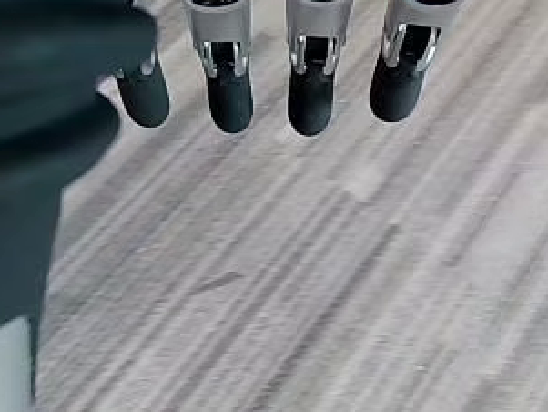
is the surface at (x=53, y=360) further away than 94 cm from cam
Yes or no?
No

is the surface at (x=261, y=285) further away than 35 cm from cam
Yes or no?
Yes

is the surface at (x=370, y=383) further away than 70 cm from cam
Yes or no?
No

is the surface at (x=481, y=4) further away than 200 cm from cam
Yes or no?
No

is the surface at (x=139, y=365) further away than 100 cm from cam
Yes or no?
No

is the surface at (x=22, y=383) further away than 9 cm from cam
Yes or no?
No

